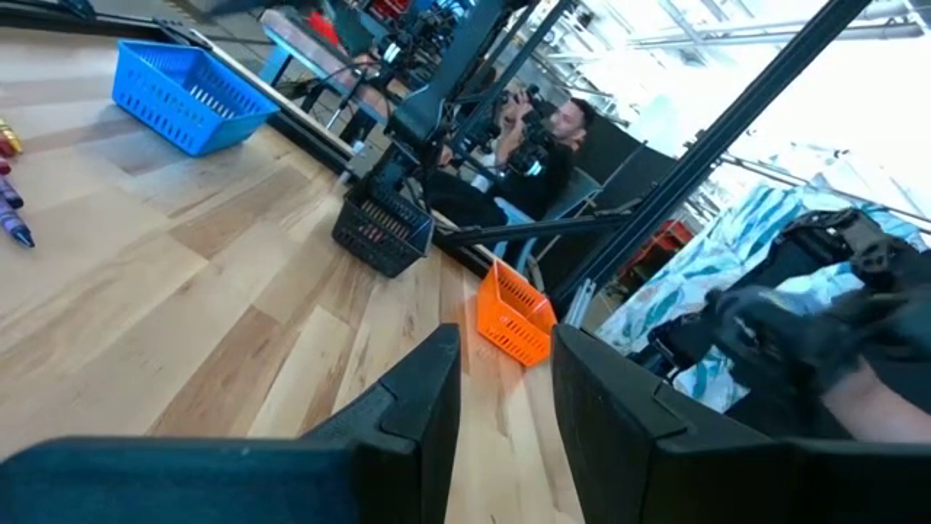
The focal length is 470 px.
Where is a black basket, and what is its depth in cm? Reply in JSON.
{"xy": [383, 230], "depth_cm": 52.7}
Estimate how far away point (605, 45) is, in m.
4.305
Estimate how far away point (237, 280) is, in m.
0.374
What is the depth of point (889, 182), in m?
2.556
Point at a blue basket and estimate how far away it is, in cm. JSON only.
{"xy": [179, 89], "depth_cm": 43.3}
